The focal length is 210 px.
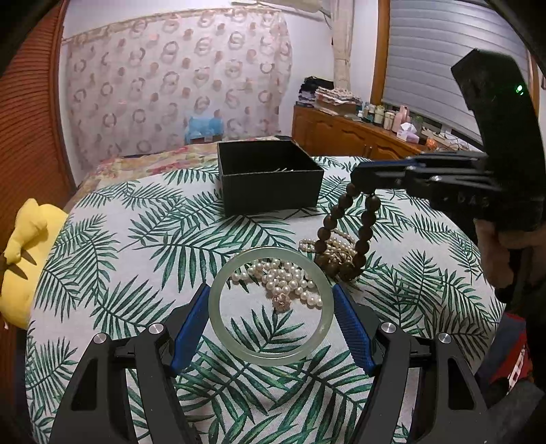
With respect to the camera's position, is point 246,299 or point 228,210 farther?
point 228,210

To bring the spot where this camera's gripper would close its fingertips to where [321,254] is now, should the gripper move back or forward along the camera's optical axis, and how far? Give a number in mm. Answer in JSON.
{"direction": "forward", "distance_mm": 79}

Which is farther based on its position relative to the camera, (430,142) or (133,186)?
(430,142)

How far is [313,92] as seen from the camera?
1759mm

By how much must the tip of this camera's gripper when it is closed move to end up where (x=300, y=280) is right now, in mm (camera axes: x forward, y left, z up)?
(59, -26, -10)

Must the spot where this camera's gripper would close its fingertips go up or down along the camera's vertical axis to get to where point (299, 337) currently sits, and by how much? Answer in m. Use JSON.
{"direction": "down", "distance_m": 0.049}

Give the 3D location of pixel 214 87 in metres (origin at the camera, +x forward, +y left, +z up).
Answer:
(1.627, 0.566, 1.399)

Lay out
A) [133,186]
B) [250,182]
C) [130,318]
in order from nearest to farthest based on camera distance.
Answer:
[130,318] < [250,182] < [133,186]

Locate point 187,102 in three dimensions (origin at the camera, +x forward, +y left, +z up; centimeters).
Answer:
(161.3, 81.6, 124.8)

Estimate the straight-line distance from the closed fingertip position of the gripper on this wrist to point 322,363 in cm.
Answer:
7.6

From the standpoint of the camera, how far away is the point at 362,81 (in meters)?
1.54

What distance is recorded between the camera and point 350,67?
1.57 metres

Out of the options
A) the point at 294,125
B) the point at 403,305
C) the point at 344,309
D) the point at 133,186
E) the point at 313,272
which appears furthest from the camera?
the point at 294,125

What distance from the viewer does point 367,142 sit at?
133.6 cm

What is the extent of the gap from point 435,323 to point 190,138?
6.924 ft

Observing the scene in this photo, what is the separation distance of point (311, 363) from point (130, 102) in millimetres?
2217

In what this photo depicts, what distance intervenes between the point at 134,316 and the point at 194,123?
2075mm

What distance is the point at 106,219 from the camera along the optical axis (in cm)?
23.8

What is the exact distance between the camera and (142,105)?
1407 millimetres

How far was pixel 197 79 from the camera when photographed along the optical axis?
59.21 inches

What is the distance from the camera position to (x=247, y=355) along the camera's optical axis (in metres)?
0.10

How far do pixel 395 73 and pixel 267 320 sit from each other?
84.82 inches

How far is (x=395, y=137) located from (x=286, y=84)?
1.34 m

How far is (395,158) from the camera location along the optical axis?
1.16 metres

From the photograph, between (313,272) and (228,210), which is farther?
(228,210)

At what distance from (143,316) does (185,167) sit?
42.79 inches

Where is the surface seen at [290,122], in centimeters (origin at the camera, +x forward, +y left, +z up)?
(216.2, -20.5, 125.6)
